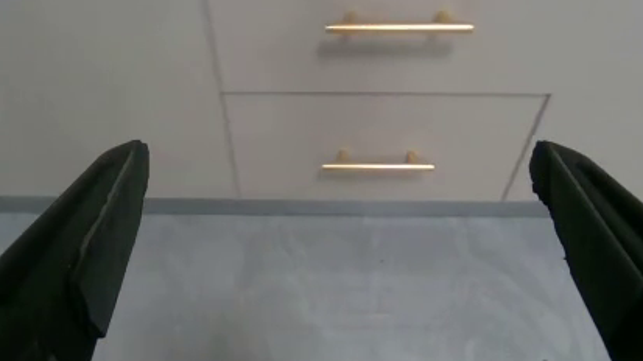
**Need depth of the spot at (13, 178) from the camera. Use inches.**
about 28.7 in

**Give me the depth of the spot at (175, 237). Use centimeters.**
about 84.2 cm

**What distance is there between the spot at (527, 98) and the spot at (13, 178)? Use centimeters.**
about 71.4 cm

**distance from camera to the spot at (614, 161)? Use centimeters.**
about 71.9 cm

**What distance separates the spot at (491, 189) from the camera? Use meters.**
about 0.758 m

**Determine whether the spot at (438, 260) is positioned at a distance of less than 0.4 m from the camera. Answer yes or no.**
no

